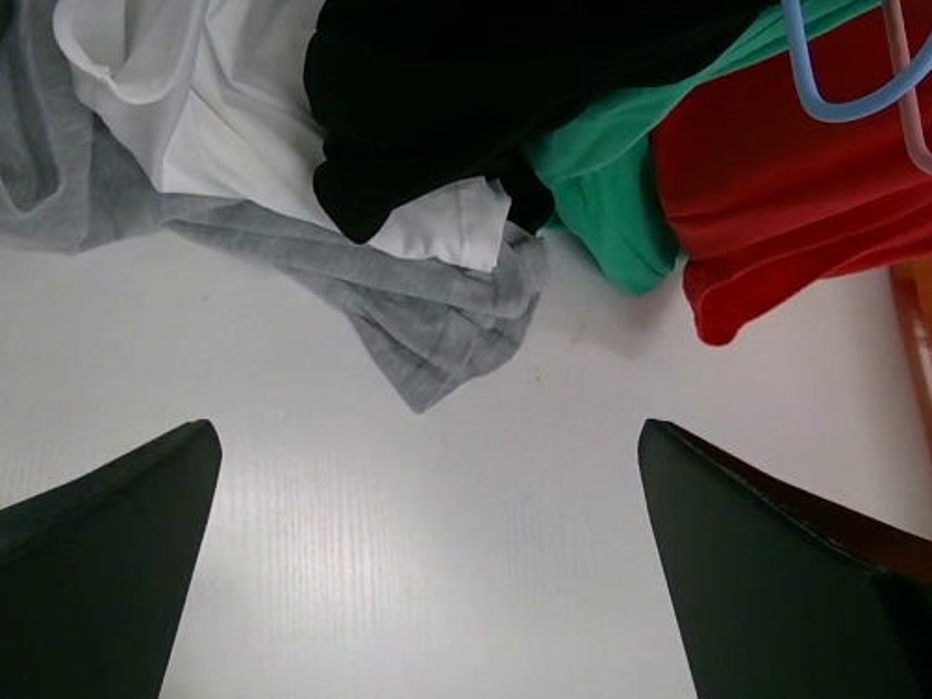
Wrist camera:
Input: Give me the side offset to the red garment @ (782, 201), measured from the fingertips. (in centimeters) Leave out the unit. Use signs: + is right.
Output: 17.7
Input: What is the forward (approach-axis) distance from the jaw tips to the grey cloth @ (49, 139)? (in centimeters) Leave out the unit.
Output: 15.9
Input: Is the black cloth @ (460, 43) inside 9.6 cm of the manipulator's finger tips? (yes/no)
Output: No
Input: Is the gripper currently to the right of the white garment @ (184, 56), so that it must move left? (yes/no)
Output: Yes
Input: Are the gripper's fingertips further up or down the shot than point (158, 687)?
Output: Up
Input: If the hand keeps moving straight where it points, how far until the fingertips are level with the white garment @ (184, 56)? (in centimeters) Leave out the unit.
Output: 14.1
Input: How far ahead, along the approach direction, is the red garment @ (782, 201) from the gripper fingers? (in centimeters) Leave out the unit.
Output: 20.7
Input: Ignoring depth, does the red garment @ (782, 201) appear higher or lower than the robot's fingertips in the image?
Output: Higher
